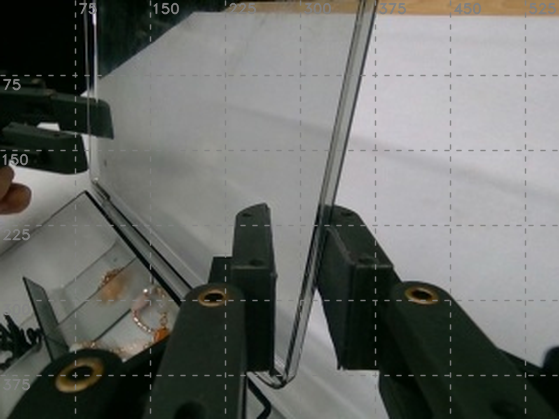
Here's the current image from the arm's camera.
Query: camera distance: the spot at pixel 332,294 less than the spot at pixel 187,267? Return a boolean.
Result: true
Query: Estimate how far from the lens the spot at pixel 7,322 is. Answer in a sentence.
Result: The estimated depth of the spot at pixel 7,322 from the camera is 8.3 in.
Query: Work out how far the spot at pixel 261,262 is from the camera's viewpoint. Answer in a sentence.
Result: Seen from the camera, the spot at pixel 261,262 lies at a depth of 3.0 in.
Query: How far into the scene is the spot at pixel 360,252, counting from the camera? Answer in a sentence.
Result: The range from the camera to the spot at pixel 360,252 is 3.1 in.
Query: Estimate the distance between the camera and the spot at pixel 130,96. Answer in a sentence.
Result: The distance from the camera to the spot at pixel 130,96 is 7.1 in.
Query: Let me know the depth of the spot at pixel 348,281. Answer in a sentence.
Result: Seen from the camera, the spot at pixel 348,281 lies at a depth of 3.0 in.
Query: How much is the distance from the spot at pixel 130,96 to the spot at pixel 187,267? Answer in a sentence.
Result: The segment joining the spot at pixel 130,96 and the spot at pixel 187,267 has a length of 3.5 in.
